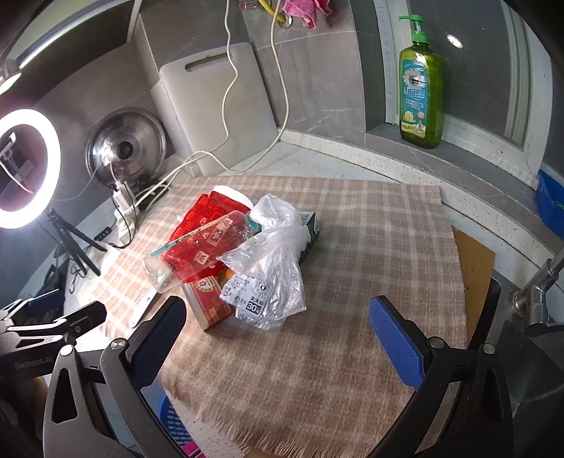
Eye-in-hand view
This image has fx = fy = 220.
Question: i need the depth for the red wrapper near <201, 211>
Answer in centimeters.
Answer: 33.9 cm

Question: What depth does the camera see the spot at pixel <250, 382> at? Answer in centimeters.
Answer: 19.4 cm

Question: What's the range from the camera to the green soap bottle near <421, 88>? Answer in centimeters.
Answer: 26.0 cm

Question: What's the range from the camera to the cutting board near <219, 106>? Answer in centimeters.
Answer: 49.2 cm

